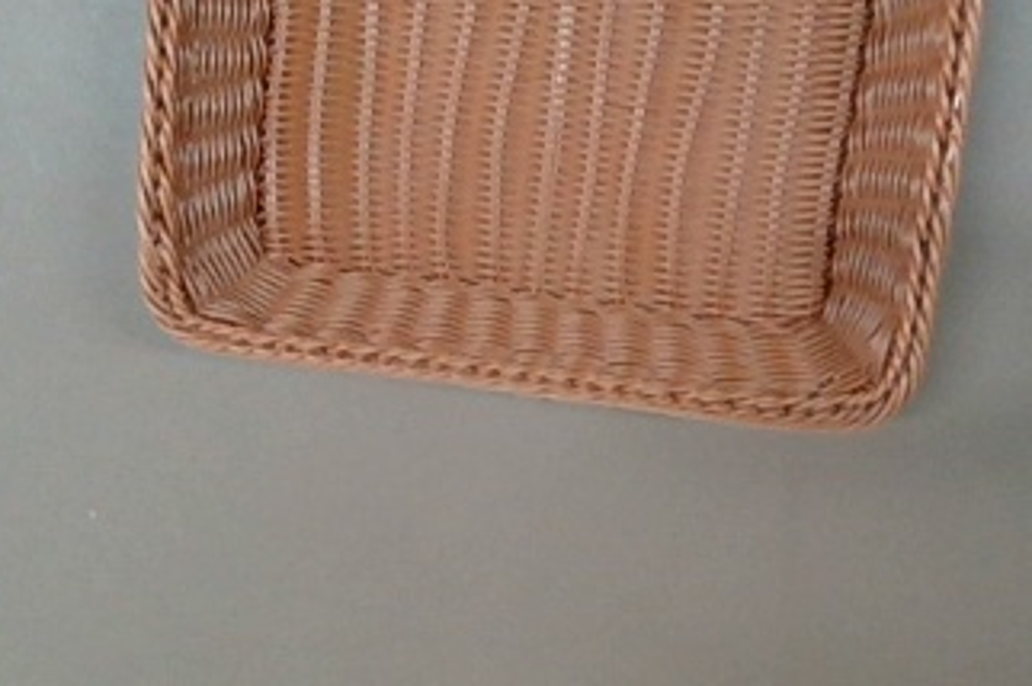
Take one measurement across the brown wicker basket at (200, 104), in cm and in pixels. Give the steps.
Real size ≈ 34.5 cm
Edge pixels: (144, 45), (961, 153)
Size in pixels = sqrt((961 - 144)^2 + (153 - 45)^2) = 824 px
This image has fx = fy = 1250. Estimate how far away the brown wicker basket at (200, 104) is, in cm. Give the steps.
Depth = focal length * real size / size in pixels = 1250 * 34.5 / 824 = 52.3 cm
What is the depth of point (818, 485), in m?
0.61
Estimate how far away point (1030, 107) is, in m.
0.57
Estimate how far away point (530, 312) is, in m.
0.58
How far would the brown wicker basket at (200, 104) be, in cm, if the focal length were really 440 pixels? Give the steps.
Depth = focal length * real size / size in pixels = 440 * 34.5 / 824 = 18.4 cm
